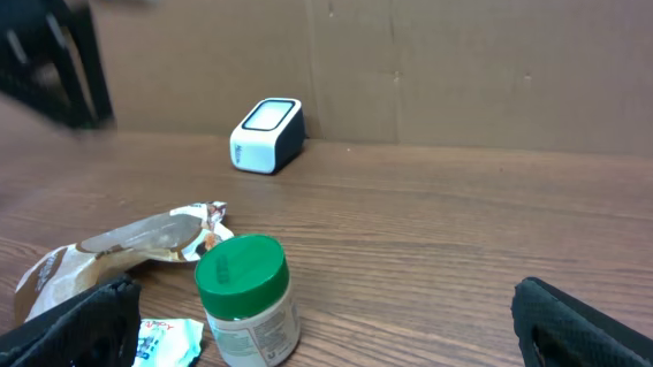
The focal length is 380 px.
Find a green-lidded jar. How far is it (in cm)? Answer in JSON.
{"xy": [242, 273], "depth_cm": 26.3}
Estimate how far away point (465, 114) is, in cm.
59.0
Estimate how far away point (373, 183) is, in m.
0.53
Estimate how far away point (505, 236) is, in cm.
39.7
